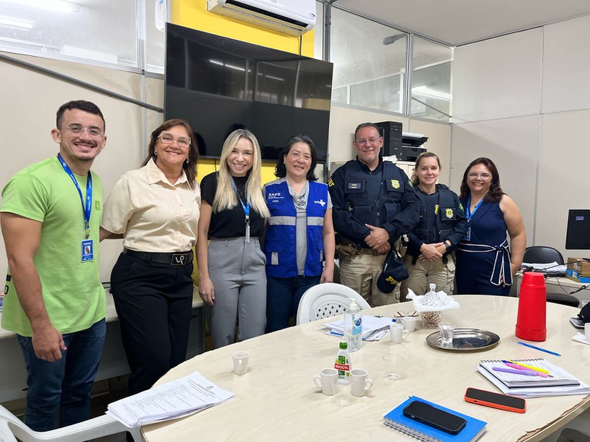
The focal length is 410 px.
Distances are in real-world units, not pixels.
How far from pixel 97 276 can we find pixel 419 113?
4519 millimetres

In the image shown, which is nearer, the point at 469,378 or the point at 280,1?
the point at 469,378

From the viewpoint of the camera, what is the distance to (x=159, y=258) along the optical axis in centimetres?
197

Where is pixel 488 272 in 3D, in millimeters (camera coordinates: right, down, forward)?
(1456, 391, 3082)

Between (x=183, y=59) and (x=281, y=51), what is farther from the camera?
(x=281, y=51)

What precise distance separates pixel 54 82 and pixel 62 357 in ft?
5.92

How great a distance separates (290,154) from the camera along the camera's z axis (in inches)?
103

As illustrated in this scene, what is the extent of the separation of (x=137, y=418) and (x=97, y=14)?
9.00 feet

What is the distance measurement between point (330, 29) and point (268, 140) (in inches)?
65.5

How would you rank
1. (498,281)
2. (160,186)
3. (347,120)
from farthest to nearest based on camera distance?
1. (347,120)
2. (498,281)
3. (160,186)

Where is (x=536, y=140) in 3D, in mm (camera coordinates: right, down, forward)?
(2840, -944, 4809)

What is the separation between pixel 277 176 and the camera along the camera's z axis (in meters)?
2.74

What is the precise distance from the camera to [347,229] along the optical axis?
282 centimetres

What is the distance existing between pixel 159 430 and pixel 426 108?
5.16 metres

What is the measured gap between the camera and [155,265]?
1953 mm

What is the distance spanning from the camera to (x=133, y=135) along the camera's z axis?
9.52ft

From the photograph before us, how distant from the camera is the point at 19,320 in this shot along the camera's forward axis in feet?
5.27

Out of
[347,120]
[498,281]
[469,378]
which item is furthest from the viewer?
[347,120]

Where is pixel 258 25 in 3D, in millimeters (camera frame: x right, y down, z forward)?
(-303, -1623, 3396)

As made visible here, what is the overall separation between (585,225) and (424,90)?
9.41 feet

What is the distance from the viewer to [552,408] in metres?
1.24

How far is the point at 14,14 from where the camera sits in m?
2.49

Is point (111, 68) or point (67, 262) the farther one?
point (111, 68)
